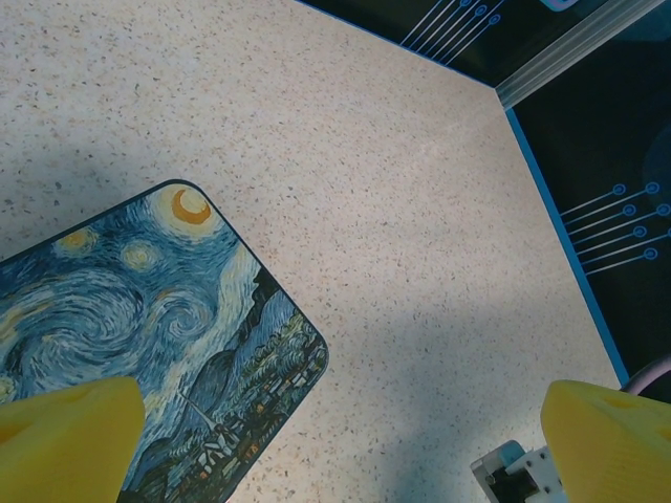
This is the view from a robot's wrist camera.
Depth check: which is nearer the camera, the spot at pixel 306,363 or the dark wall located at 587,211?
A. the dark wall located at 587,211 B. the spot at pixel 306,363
B
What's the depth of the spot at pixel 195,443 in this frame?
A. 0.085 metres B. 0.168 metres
B
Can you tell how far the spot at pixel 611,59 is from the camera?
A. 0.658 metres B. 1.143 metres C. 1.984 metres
A
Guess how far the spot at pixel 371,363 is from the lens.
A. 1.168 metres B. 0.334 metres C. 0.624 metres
B
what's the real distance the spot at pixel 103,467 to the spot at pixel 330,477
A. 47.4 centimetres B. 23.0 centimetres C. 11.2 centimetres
B
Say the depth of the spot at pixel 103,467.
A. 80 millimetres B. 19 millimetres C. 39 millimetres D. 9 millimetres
A
